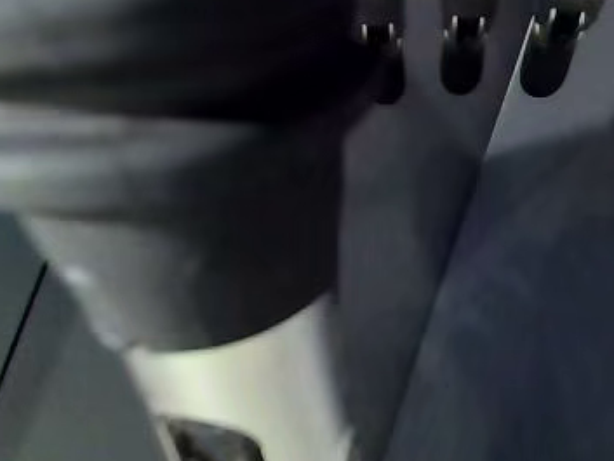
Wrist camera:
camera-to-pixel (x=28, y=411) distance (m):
0.263
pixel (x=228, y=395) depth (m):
0.069
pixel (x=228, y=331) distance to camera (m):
0.063
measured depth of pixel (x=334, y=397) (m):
0.076
